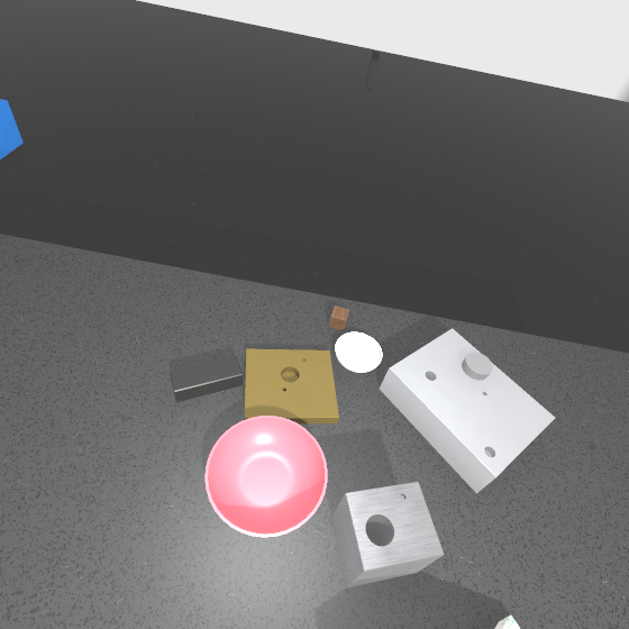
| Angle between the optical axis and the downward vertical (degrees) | 43 |
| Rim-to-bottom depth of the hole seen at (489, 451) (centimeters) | 1 |
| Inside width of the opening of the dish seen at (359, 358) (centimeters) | 7 |
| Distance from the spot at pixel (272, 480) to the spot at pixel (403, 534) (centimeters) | 16 |
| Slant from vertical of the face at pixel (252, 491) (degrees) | 90 |
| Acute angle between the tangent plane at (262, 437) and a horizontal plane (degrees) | 41 |
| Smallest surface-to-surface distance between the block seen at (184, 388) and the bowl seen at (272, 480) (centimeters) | 7 |
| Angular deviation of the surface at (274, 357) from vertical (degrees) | 90 |
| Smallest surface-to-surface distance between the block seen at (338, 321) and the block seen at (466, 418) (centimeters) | 11 |
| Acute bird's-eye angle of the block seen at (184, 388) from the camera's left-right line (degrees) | 23 |
